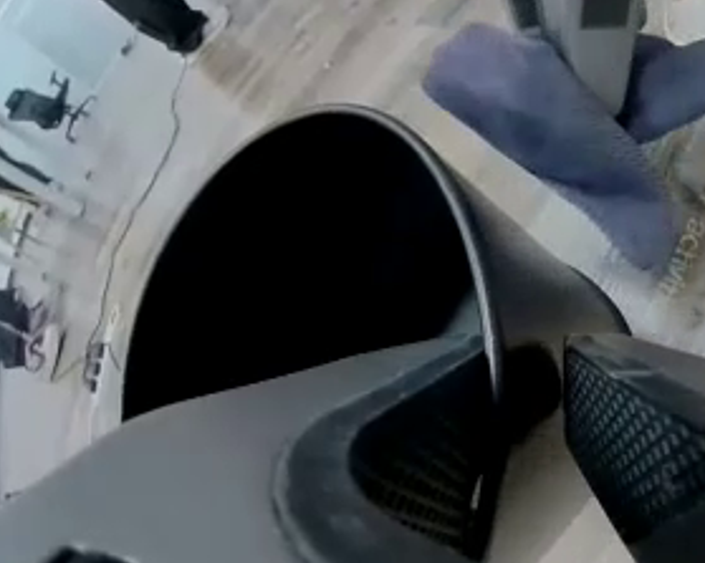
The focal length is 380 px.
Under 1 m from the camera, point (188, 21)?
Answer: No
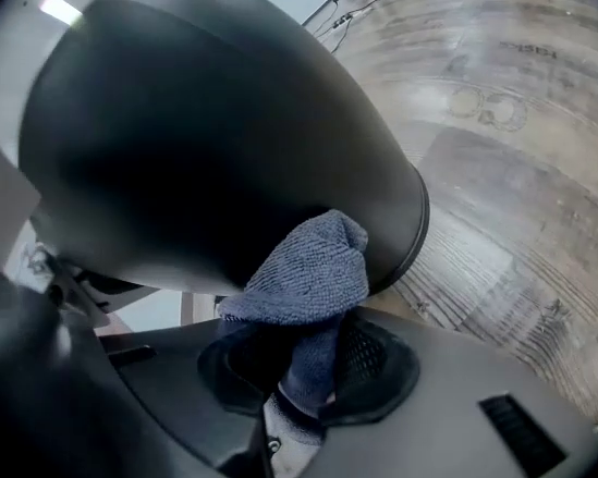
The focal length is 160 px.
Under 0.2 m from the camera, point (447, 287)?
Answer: Yes
